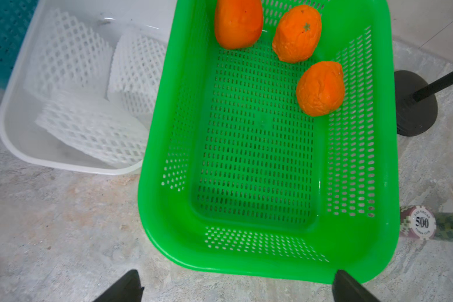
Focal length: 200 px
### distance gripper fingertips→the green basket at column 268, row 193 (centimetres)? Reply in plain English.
The green basket at column 268, row 193 is located 20.2 centimetres from the end effector's fingertips.

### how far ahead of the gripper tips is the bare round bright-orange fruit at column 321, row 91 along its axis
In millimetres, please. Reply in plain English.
The forward distance from the fingertips along the approach axis to the bare round bright-orange fruit at column 321, row 91 is 221 millimetres.

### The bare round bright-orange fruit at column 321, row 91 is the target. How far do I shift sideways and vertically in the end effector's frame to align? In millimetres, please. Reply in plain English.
To line the gripper up with the bare round bright-orange fruit at column 321, row 91 in its own frame, it should move 117 millimetres to the right and 54 millimetres up.

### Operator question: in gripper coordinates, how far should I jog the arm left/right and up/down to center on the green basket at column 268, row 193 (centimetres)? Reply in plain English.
Aligning the claw with the green basket at column 268, row 193 in the end effector's frame takes 4.9 centimetres to the right and 7.5 centimetres down.

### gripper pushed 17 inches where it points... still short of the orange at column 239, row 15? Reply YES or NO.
NO.

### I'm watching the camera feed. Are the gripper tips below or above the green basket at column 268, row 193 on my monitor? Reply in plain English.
In the shot, the gripper tips are below the green basket at column 268, row 193.

